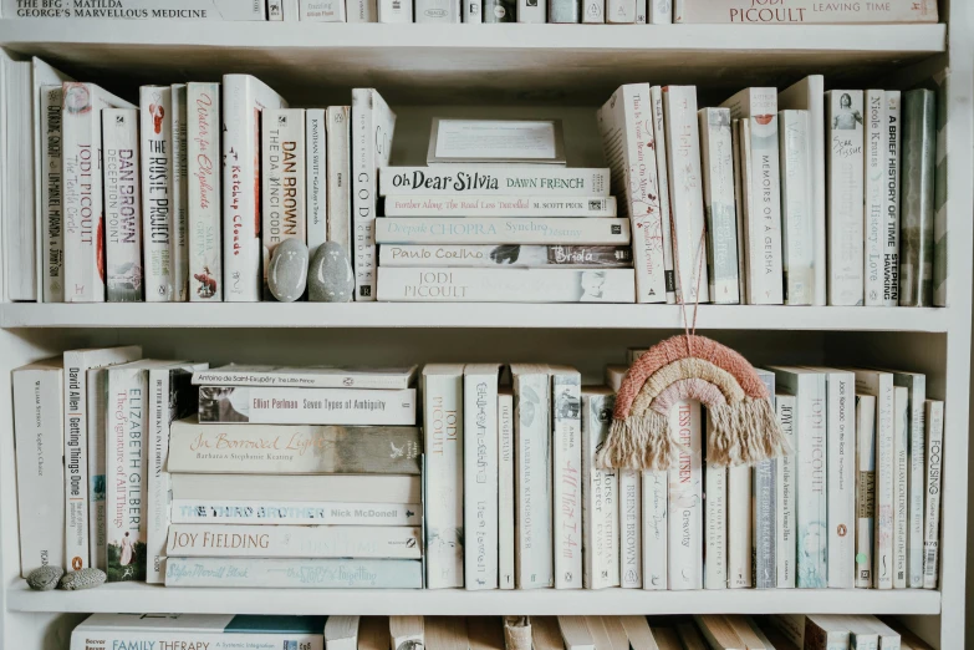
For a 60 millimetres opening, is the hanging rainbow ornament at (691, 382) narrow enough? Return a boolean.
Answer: false
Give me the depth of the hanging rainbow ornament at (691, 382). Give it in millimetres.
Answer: 742 millimetres
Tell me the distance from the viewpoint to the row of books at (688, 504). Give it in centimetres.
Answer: 75.6 centimetres
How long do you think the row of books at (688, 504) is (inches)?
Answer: 18.3 inches
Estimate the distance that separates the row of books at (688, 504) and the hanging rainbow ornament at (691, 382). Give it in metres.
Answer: 0.113 metres
